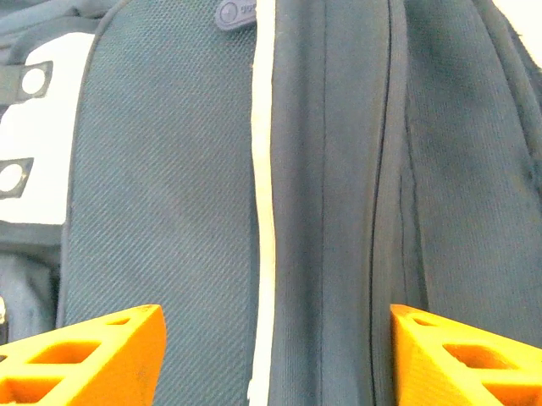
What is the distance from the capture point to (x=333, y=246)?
9.8cm

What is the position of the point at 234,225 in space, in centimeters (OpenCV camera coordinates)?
(-1.5, 1.0, 14.3)

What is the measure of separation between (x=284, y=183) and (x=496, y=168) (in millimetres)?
85

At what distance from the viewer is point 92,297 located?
0.494 feet

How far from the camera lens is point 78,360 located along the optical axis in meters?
0.074

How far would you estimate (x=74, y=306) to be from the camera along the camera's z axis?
0.497 ft

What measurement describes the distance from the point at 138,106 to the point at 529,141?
168mm

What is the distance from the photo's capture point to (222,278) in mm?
141

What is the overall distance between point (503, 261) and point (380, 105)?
0.265 ft

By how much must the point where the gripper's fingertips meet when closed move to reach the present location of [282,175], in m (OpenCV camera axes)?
(0.004, -0.042, 0.013)

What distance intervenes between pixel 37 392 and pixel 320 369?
7.1 cm

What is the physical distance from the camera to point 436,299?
0.399ft

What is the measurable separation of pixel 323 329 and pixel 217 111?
0.336 feet

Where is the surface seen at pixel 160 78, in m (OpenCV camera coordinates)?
(-0.052, -0.059, 0.159)

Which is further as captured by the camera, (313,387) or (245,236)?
(245,236)

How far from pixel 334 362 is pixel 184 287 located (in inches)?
2.95

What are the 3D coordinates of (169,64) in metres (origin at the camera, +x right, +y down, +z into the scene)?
(-0.047, -0.065, 0.158)

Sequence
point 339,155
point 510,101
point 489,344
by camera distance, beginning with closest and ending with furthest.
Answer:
point 489,344 → point 339,155 → point 510,101

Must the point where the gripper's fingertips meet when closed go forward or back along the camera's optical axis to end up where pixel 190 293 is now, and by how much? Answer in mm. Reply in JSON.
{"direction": "forward", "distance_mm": 49}

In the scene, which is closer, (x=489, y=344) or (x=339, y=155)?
(x=489, y=344)

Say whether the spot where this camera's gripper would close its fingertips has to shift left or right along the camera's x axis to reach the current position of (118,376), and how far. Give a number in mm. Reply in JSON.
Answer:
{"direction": "left", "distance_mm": 32}

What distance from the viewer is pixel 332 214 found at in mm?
99

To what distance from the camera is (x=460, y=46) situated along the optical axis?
0.133 meters

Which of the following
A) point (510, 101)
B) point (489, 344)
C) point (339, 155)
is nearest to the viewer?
point (489, 344)

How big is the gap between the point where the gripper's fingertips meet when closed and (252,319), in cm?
4.4

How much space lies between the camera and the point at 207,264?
143mm

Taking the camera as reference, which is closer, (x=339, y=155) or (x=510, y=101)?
(x=339, y=155)
